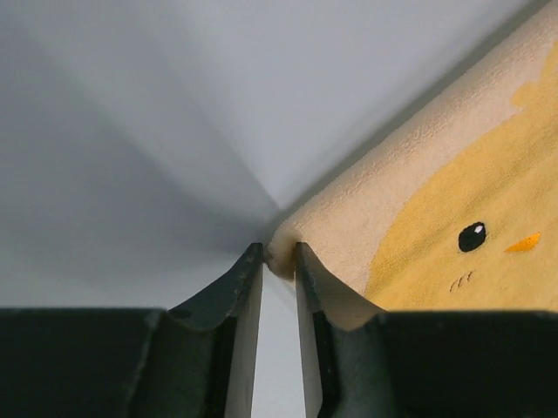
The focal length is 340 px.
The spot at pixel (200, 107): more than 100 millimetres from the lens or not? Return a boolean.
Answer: True
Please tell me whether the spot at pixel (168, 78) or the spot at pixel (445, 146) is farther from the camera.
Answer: The spot at pixel (445, 146)
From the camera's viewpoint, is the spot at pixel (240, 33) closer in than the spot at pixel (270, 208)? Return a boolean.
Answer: True
